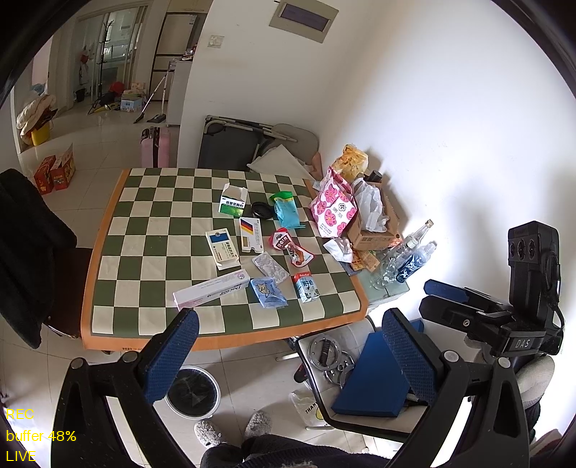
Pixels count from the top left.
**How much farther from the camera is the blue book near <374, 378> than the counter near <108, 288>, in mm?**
about 260mm

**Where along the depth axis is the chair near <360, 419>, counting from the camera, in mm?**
about 561mm

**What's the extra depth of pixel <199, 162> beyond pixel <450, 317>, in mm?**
about 1326mm

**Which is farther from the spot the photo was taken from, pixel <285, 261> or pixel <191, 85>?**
pixel <191, 85>

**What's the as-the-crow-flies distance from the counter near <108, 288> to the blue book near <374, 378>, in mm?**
about 937mm

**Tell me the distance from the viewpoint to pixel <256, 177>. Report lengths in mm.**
about 942mm

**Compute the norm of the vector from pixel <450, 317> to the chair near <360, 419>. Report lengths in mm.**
about 730mm

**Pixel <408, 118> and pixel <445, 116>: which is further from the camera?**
pixel <408, 118>

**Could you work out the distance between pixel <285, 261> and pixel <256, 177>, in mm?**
about 446mm

